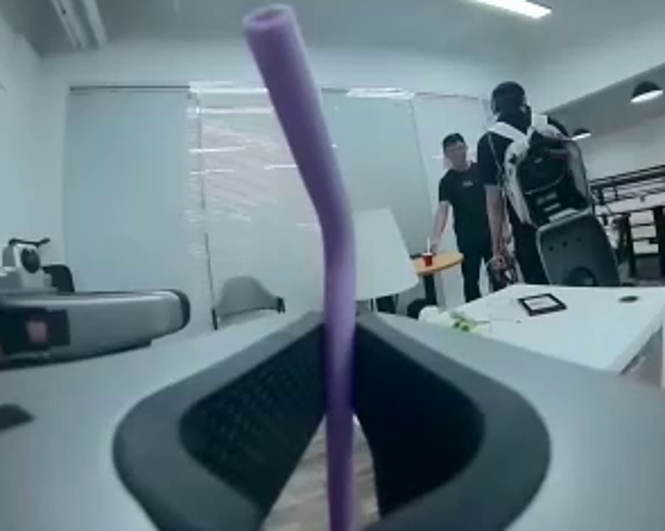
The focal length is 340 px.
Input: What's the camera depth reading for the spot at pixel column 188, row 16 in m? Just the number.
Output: 2.41
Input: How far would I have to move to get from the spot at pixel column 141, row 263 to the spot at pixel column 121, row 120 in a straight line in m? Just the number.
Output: 1.15
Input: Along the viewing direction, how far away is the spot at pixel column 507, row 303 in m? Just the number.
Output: 1.10
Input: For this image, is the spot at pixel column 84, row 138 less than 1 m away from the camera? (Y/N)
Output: N
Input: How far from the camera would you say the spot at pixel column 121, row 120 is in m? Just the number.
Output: 2.34
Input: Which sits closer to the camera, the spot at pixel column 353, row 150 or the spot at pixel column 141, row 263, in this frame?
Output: spot at pixel column 141, row 263
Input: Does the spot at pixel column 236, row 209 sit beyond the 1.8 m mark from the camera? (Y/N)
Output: Y
